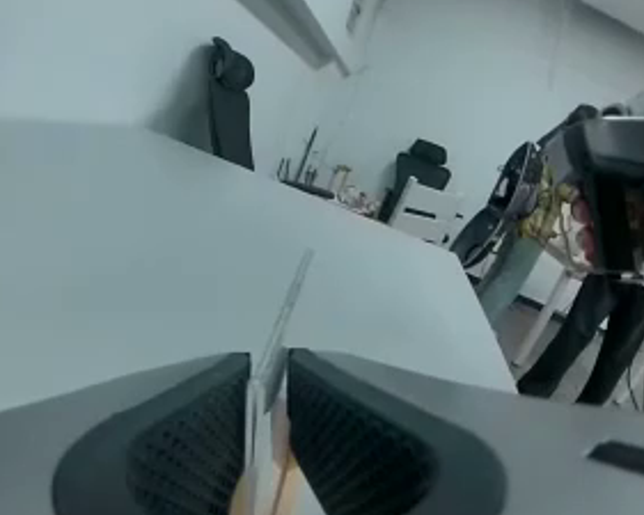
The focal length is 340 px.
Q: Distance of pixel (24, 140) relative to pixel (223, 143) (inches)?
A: Approximately 25.4 inches.
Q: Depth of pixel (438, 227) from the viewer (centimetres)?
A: Approximately 149.6 centimetres.
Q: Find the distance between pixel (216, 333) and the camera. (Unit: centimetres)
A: Approximately 28.4 centimetres.
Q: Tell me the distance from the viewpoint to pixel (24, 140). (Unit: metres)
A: Approximately 0.453 metres.
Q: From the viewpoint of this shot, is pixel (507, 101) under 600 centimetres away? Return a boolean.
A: True
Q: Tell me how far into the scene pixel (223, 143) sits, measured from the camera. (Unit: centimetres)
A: Approximately 103.6 centimetres.
